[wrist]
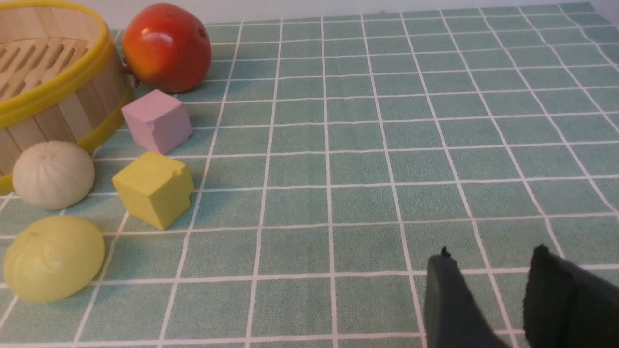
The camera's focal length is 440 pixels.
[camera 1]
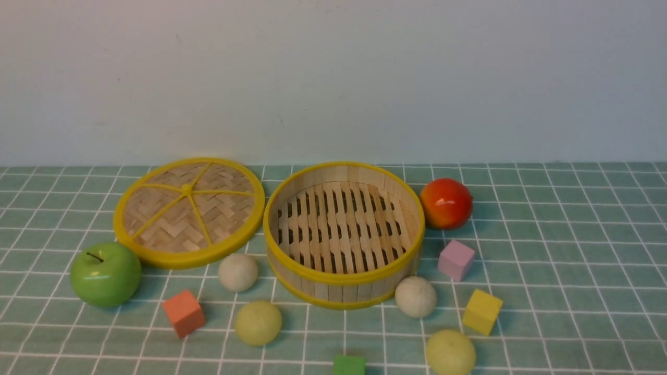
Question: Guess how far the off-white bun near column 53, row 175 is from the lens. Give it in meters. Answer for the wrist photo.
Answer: 0.297 m

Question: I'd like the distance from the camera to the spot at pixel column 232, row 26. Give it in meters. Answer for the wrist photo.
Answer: 0.526 m

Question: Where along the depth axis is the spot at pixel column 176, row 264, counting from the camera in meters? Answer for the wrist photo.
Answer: 0.276 m

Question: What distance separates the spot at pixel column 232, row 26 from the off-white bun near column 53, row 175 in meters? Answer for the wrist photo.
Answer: 0.302 m

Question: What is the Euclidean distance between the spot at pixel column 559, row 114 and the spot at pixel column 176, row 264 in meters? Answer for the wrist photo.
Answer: 0.327 m

